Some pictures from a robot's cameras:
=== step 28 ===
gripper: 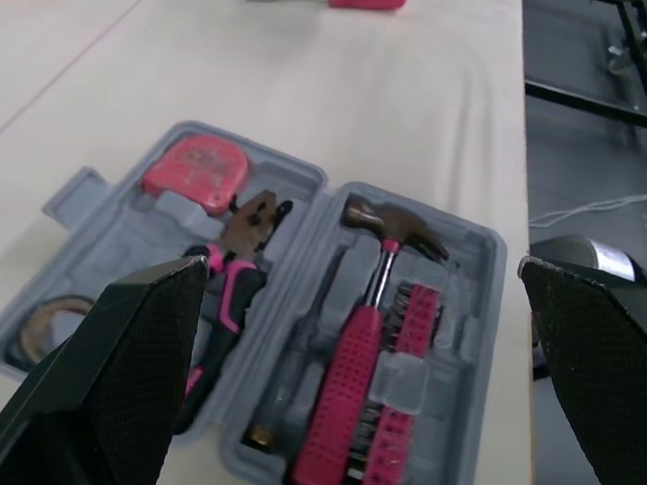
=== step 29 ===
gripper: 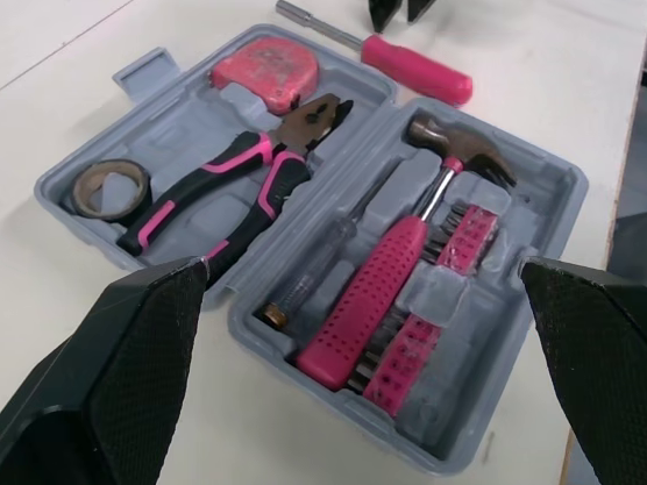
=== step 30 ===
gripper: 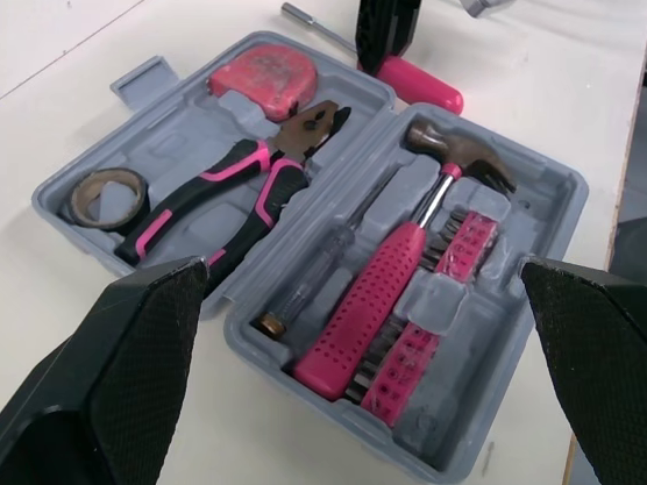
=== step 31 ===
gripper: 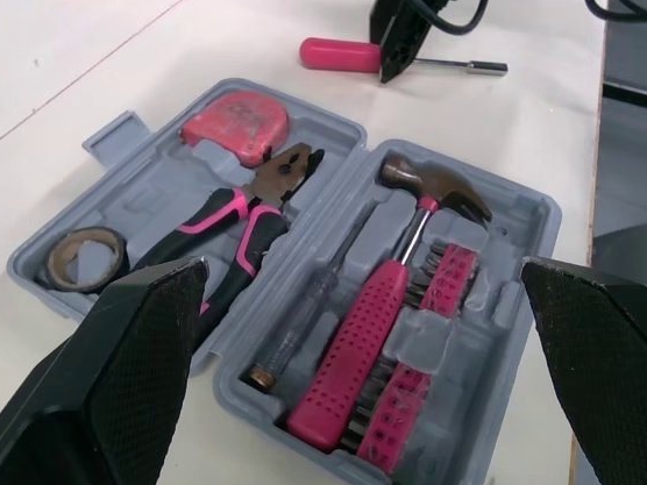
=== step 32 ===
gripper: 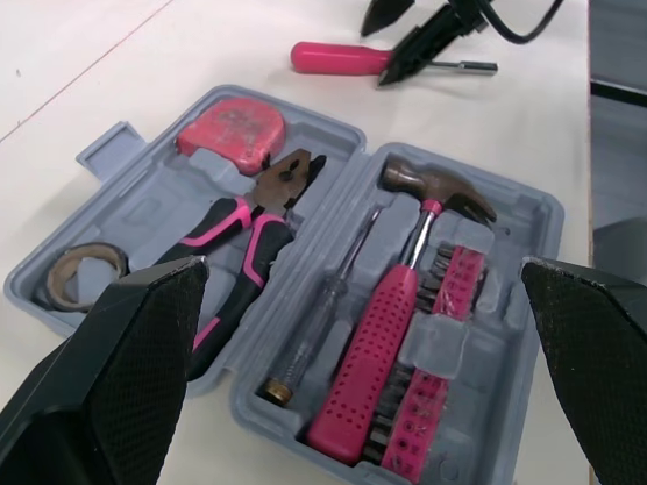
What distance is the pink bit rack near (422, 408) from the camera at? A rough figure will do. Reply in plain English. The pink bit rack near (422, 408) lies at roughly 197 millimetres from the camera.
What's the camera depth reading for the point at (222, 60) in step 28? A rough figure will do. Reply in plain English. Seen from the camera, the point at (222, 60) in step 28 lies at a depth of 400 millimetres.
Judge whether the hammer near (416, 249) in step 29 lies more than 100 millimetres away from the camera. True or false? True.
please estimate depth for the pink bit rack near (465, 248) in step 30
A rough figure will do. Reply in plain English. From the lens, the pink bit rack near (465, 248) in step 30 is about 235 millimetres away.
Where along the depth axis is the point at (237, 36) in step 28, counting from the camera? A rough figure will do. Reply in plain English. The point at (237, 36) in step 28 sits 426 millimetres from the camera.
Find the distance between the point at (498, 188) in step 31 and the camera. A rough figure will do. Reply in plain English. The estimated depth of the point at (498, 188) in step 31 from the camera is 278 millimetres.
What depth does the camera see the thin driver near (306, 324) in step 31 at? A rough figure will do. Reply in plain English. The thin driver near (306, 324) in step 31 appears at a camera distance of 225 millimetres.
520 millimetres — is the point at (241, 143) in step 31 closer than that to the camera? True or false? True.
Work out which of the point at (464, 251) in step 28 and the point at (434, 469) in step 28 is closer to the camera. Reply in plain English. The point at (464, 251) in step 28 and the point at (434, 469) in step 28 differ in depth, and the closer of them is the point at (434, 469) in step 28.
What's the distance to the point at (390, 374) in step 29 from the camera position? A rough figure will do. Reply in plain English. The distance from the camera to the point at (390, 374) in step 29 is 196 millimetres.
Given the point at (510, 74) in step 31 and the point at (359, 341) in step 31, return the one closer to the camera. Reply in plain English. Between the point at (510, 74) in step 31 and the point at (359, 341) in step 31, the one closer to the camera is the point at (359, 341) in step 31.
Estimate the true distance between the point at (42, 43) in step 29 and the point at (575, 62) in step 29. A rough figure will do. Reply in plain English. The distance separating the point at (42, 43) in step 29 and the point at (575, 62) in step 29 is roughly 405 millimetres.
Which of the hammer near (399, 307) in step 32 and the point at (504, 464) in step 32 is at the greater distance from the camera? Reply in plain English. As for the hammer near (399, 307) in step 32 and the point at (504, 464) in step 32, the farther away is the hammer near (399, 307) in step 32.
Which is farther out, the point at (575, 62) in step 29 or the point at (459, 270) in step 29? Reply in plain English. Of the point at (575, 62) in step 29 and the point at (459, 270) in step 29, the one sitting further away is the point at (575, 62) in step 29.
